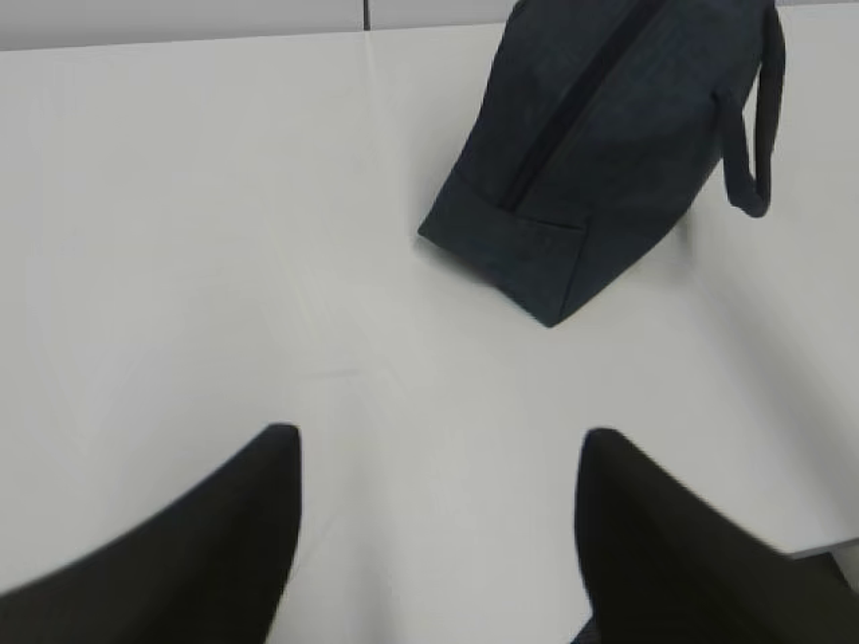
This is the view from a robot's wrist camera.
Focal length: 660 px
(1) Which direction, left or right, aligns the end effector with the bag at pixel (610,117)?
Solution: right
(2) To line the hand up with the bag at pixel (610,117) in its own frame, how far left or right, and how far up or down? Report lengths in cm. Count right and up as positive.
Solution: (7.2, 4.8)
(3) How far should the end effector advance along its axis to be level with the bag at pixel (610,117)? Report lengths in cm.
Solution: 18.8
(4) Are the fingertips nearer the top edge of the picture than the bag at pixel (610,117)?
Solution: no
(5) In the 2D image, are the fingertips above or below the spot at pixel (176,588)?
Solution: above
